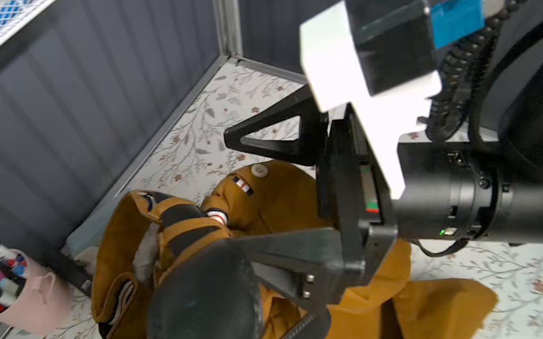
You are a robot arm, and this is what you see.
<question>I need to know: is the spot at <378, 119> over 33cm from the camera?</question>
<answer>nope</answer>
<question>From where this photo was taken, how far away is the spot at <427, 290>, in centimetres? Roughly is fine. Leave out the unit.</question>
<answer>44</answer>
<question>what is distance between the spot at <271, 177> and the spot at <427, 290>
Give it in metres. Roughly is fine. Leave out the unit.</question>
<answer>0.30</answer>
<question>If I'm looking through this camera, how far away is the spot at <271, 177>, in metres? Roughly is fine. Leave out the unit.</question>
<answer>0.26</answer>
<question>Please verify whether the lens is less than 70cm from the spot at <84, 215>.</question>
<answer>yep</answer>
